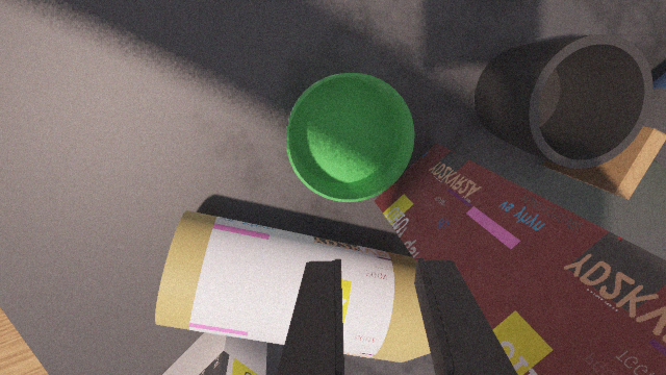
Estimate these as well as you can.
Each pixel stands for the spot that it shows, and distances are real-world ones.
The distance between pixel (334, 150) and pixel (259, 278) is 7.9 centimeters.
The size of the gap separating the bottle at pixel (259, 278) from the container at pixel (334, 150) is 2.2 centimeters.
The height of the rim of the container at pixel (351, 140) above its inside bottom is 2.5 centimeters.
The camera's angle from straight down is 18°.
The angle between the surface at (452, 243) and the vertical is 0°.
